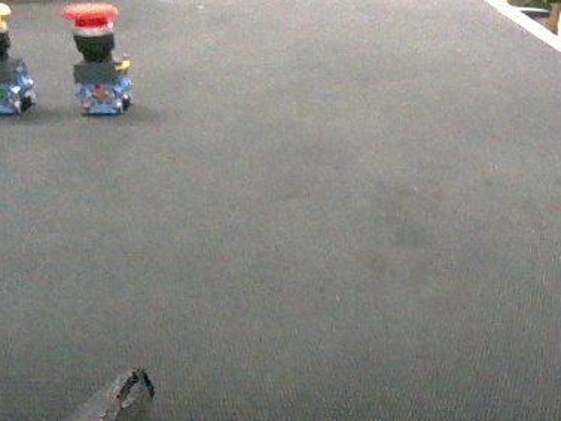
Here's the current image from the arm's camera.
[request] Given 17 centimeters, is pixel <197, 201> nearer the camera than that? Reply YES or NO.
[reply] NO
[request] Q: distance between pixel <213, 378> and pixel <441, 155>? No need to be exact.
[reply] 25 centimeters
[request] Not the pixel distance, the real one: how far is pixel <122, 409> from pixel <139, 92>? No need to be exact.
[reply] 49 centimeters
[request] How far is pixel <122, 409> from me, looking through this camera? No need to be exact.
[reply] 9 centimeters
